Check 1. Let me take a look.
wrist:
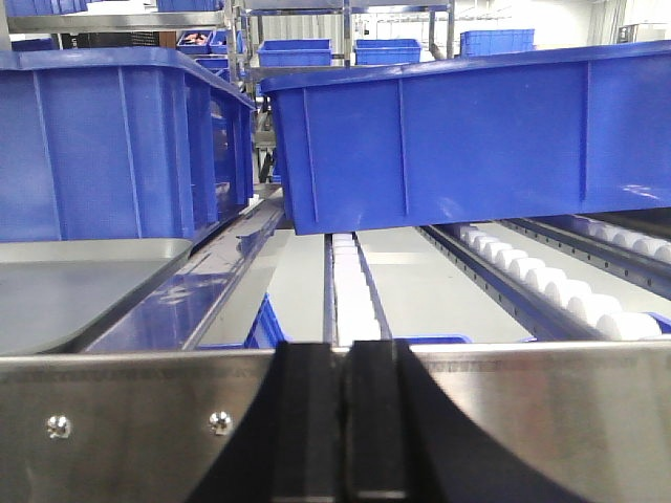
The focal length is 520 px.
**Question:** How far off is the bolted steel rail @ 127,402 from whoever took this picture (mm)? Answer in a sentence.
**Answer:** Relative to the camera, the bolted steel rail @ 127,402 sits at a depth of 177 millimetres.

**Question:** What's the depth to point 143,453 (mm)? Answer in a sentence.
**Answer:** The camera depth at point 143,453 is 173 millimetres.

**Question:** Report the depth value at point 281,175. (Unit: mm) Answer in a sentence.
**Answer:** Point 281,175 lies at roughly 574 millimetres from the camera.

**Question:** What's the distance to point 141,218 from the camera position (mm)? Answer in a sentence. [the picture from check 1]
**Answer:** Point 141,218 has a depth from the camera of 434 millimetres.

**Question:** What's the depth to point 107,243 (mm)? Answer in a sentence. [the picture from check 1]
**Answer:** Point 107,243 has a depth from the camera of 419 millimetres.

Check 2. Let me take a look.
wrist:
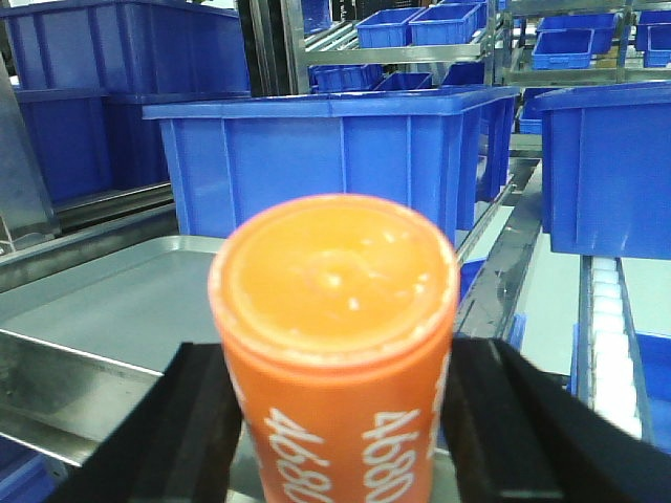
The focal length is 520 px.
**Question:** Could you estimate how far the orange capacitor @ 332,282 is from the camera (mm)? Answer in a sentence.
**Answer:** The estimated depth of the orange capacitor @ 332,282 from the camera is 91 millimetres.

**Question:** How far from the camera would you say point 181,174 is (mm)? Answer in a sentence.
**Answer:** The camera is separated from point 181,174 by 600 millimetres.

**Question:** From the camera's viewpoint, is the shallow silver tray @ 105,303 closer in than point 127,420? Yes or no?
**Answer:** No.

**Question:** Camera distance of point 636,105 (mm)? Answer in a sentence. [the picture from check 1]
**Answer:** Measured from the camera, point 636,105 is 536 millimetres away.

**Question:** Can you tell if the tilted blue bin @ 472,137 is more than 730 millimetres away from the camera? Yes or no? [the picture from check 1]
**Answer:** No.

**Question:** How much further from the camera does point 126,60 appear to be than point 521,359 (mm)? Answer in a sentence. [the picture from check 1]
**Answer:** The depth gap between point 521,359 and the farther point 126,60 is 215 millimetres.

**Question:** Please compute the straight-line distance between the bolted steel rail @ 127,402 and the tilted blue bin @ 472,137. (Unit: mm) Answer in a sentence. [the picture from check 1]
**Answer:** The distance from the bolted steel rail @ 127,402 to the tilted blue bin @ 472,137 is 459 millimetres.

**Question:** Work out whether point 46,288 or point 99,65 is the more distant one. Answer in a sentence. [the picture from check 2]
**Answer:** Of point 46,288 and point 99,65, the one with the larger depth is point 99,65.

